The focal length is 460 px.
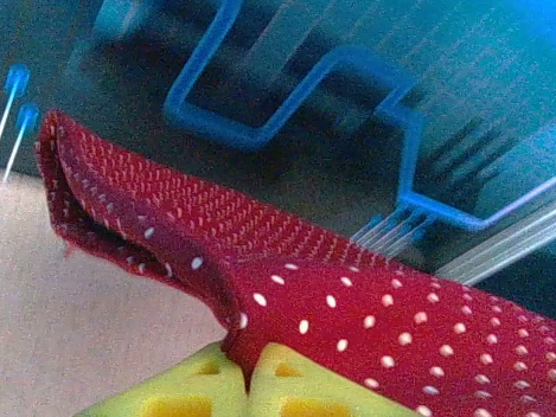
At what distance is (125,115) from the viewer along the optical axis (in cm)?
45.0

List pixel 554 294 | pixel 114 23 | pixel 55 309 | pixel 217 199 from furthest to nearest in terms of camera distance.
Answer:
pixel 554 294 → pixel 55 309 → pixel 114 23 → pixel 217 199

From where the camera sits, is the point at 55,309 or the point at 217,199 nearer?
the point at 217,199

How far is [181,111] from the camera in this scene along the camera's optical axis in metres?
0.46

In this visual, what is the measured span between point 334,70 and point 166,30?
17.4 centimetres

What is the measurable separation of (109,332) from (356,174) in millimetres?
359

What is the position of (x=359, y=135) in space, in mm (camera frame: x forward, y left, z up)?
(556, -96, 87)

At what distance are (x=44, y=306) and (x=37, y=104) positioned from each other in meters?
0.19

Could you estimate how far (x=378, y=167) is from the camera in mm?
615

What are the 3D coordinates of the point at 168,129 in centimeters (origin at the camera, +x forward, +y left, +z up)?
(47.8, 11.5, 8.3)

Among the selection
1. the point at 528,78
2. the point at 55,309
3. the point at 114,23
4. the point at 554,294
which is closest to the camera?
the point at 114,23

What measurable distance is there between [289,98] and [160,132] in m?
0.14

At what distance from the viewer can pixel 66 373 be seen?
15.49 inches

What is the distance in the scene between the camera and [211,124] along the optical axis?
1.602ft

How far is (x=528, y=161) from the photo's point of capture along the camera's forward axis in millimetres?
680

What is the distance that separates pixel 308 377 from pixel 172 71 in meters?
0.40

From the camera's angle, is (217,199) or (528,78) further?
(528,78)

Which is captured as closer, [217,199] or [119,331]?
[217,199]

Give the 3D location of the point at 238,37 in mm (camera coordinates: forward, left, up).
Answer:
(414, 36, 155)

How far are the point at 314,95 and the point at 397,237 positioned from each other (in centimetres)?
36.5

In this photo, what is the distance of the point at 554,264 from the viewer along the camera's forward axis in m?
0.79

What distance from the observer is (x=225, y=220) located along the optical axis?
0.21 metres

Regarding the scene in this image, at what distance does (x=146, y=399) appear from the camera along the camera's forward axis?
0.225ft
